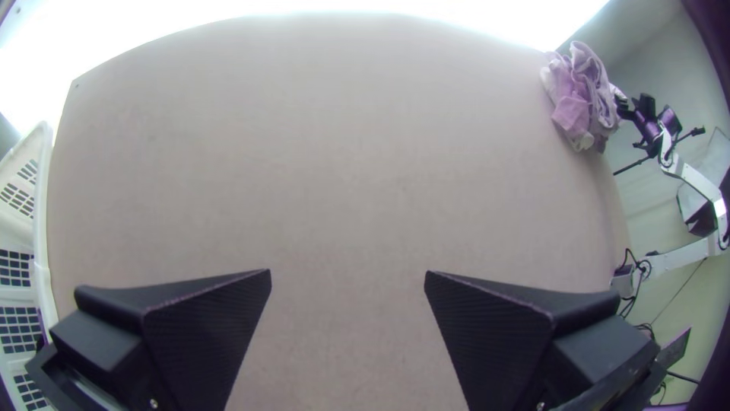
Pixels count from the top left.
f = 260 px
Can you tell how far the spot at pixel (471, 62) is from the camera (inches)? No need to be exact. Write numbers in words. Fifteen inches.
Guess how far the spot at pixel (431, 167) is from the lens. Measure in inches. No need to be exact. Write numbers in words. Eleven inches.
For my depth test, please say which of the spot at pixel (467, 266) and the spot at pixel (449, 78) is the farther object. The spot at pixel (449, 78).
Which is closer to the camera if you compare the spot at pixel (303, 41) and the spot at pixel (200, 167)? The spot at pixel (200, 167).
